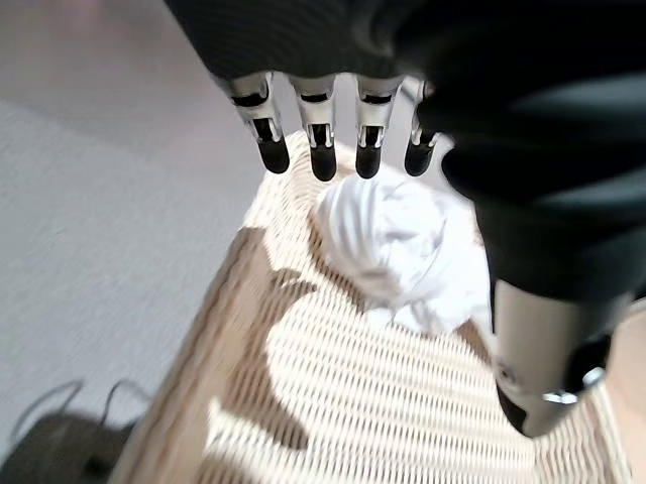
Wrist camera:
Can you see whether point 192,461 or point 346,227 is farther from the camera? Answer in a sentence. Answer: Between point 192,461 and point 346,227, the more distant from the lens is point 346,227.
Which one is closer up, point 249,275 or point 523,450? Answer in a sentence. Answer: Of point 249,275 and point 523,450, nearest the camera position is point 249,275.
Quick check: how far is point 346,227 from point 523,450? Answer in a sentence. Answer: The actual distance between point 346,227 and point 523,450 is close to 26.2 centimeters.
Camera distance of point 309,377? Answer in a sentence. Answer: Along the camera's viewing axis, point 309,377 is 24.8 centimeters out.
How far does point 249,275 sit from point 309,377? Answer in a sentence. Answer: The distance separating point 309,377 and point 249,275 is roughly 9.7 centimeters.
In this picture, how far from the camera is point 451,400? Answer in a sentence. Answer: The distance between the camera and point 451,400 comes out to 28.7 centimeters.
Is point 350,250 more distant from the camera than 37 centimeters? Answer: no
